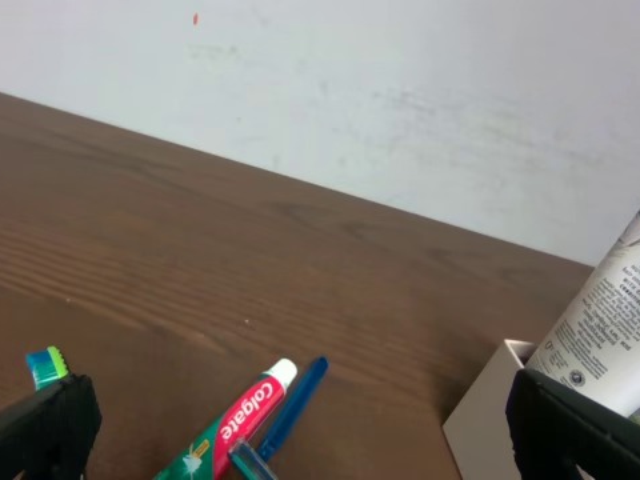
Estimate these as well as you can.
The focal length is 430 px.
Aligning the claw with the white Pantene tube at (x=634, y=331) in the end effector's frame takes 16.2 cm right and 5.5 cm down.
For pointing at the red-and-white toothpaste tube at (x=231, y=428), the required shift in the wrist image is down.
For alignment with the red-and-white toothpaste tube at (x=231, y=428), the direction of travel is left.
